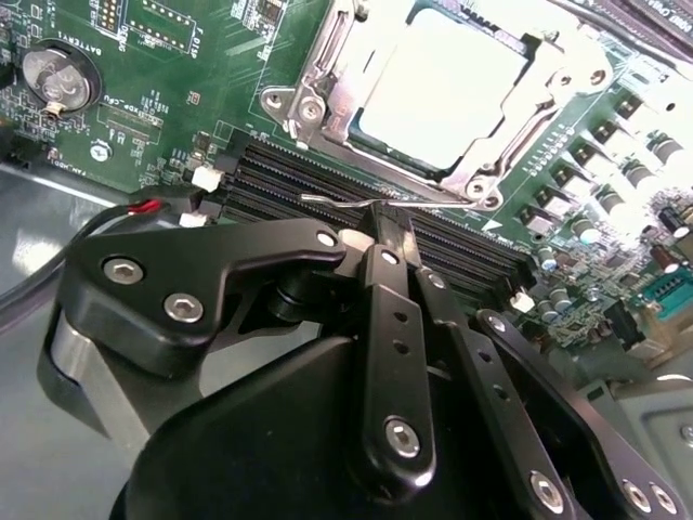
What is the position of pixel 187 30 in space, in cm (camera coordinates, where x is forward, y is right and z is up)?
(13.3, -5.0, 7.1)

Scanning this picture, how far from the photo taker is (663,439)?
0.571 ft

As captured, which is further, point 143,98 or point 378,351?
point 143,98

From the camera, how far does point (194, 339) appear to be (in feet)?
0.226

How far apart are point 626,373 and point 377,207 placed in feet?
0.543

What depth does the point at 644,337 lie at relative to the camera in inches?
7.82

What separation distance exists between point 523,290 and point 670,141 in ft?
0.257

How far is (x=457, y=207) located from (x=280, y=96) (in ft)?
0.272

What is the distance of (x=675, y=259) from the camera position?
0.187 m

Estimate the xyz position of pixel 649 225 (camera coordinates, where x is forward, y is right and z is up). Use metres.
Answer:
(0.184, 0.132, 0.014)

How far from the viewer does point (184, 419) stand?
2.36 inches

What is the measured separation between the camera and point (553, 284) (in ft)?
0.683

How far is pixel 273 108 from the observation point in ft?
0.490

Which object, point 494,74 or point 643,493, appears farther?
point 494,74

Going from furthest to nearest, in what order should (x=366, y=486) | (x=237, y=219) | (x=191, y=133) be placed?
(x=237, y=219)
(x=191, y=133)
(x=366, y=486)

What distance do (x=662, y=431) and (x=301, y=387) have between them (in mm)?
180

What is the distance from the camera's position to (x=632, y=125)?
150mm

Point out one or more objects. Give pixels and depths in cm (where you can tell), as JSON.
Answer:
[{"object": "wire locking lever", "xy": [314, 197]}, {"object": "lowered cpu cover", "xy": [494, 161], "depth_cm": 15.7}]
